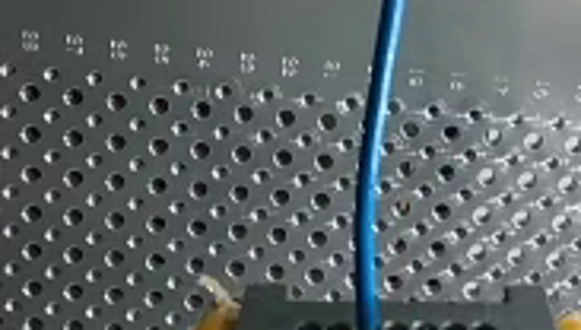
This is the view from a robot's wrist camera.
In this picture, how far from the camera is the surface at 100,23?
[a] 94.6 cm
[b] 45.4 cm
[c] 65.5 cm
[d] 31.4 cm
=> [b] 45.4 cm
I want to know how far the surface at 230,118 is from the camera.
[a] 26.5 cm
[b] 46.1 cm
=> [b] 46.1 cm
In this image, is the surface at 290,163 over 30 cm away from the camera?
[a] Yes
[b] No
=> [a] Yes
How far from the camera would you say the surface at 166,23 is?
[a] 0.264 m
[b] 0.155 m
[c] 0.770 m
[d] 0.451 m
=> [d] 0.451 m
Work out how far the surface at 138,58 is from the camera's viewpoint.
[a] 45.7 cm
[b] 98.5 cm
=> [a] 45.7 cm
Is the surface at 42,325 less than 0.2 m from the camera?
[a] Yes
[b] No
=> [b] No
